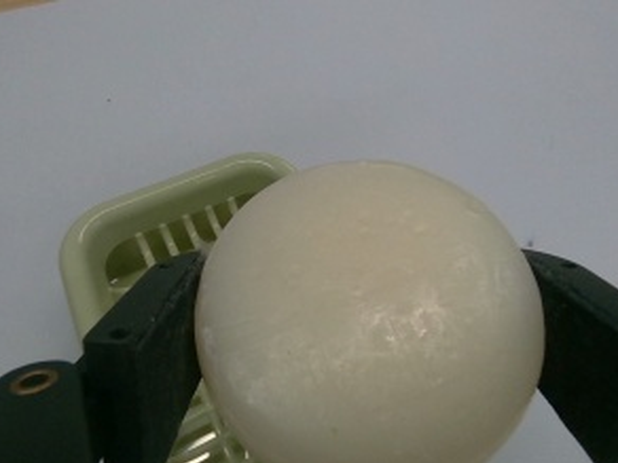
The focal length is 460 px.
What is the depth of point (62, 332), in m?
0.165
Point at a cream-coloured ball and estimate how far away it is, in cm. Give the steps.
Pixel: (371, 320)
Opposite edges: (197, 334), (542, 334)
Apparent size = 542 − 197 = 345 px
True size ≈ 5.9 cm
Depth = focal length × true size / apparent size = 460 × 5.9 / 345 = 7.9 cm
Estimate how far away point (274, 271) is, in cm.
7.8
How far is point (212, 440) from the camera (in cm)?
13.5
